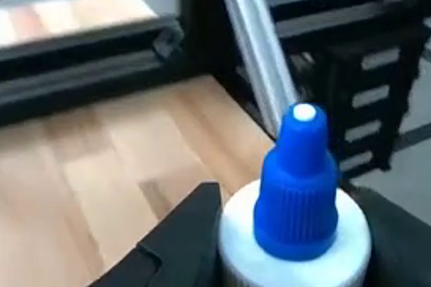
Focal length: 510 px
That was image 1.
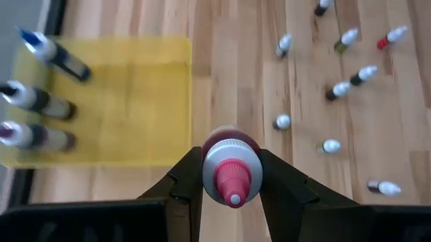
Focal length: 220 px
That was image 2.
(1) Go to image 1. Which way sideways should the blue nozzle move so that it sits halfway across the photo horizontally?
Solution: left
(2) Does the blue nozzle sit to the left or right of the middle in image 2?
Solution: left
